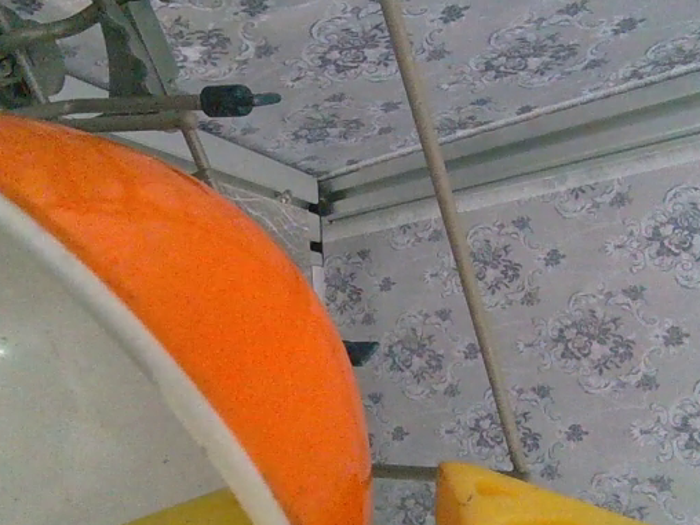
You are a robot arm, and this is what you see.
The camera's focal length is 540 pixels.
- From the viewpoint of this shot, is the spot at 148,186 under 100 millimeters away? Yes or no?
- yes
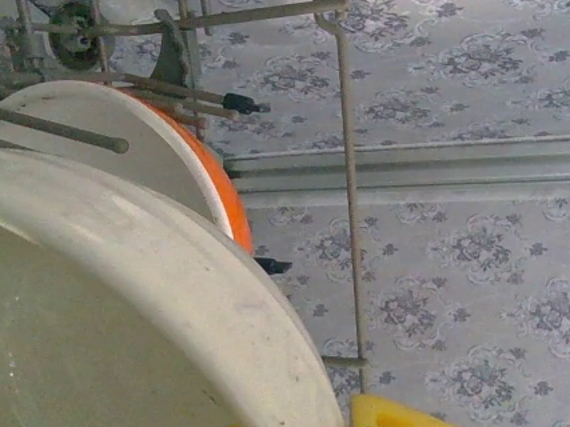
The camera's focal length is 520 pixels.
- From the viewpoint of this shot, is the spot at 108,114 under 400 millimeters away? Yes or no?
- yes
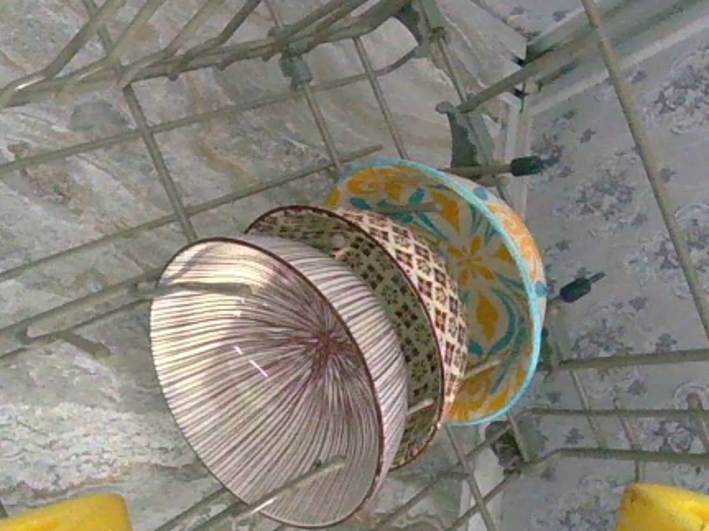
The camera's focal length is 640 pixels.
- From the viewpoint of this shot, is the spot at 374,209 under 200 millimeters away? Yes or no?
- no
